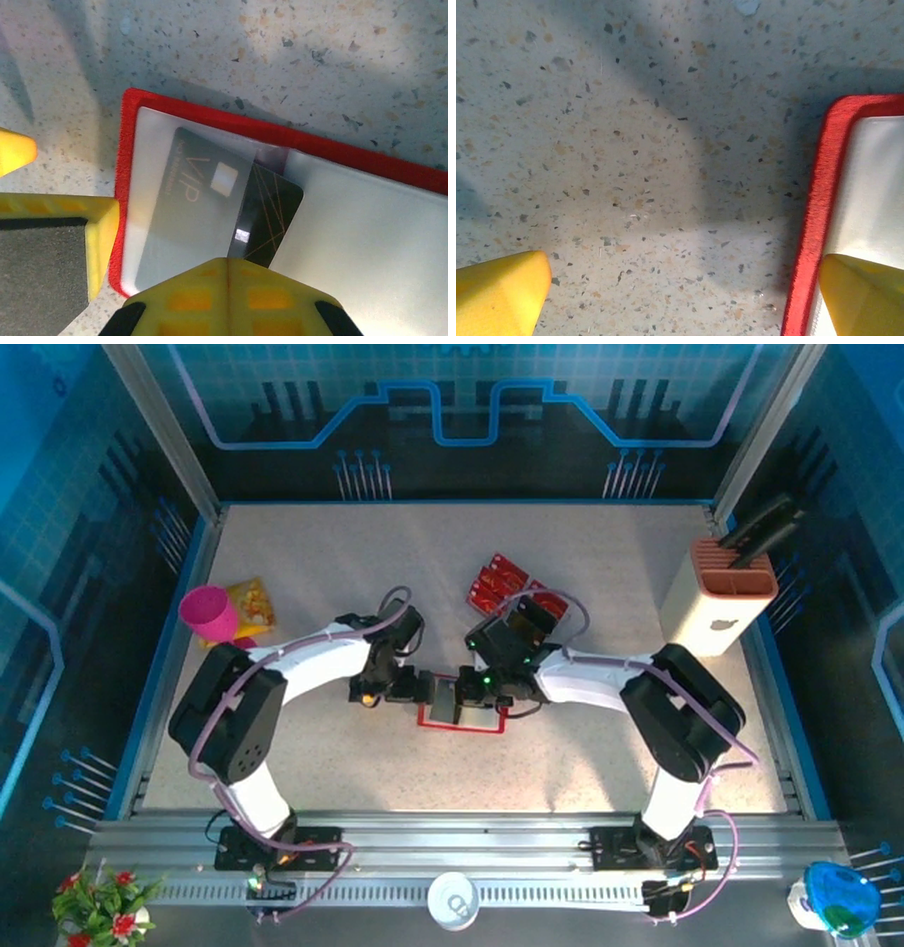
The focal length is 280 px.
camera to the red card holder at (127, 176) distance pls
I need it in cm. 13.0 cm
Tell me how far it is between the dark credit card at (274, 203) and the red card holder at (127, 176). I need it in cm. 7.3 cm
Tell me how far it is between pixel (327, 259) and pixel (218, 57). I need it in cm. 8.4 cm
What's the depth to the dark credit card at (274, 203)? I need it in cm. 9.5 cm
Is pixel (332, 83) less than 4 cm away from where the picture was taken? nope
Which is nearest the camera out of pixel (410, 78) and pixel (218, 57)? pixel (410, 78)
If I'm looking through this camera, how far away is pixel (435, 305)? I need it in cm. 8.0 cm
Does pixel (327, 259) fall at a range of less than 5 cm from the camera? nope
